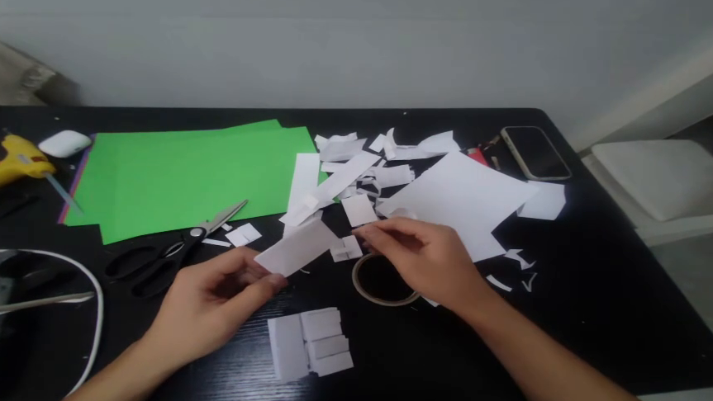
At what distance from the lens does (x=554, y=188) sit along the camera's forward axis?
1.366 ft

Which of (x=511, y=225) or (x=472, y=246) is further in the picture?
(x=511, y=225)

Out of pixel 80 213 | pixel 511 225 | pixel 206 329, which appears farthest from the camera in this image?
pixel 511 225

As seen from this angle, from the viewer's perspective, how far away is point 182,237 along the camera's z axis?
30.5 centimetres

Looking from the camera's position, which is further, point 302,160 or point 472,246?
point 302,160

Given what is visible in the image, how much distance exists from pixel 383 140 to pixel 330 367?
42.1cm

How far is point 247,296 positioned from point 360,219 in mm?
202

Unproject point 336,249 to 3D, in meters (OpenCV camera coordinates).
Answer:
(-0.026, 0.083, 0.328)

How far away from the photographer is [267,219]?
1.139 feet

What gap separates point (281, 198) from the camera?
0.370m

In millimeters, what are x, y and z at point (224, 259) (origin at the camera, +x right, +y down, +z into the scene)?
(-107, 63, 199)

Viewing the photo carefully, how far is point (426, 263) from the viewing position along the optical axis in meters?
0.225

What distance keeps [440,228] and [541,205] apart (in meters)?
0.261

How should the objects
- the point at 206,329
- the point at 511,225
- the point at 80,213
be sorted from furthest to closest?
the point at 511,225, the point at 80,213, the point at 206,329

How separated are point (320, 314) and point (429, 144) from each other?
0.385 meters

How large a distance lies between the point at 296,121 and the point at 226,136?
0.333 meters

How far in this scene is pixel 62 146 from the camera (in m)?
0.356

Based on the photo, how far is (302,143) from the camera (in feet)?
1.499

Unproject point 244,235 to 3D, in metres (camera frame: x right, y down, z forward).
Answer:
(-0.145, 0.059, 0.324)

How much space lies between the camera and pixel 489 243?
1.239ft

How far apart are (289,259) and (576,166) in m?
0.524

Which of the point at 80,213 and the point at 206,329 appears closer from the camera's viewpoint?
the point at 206,329

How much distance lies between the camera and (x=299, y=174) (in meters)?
0.402
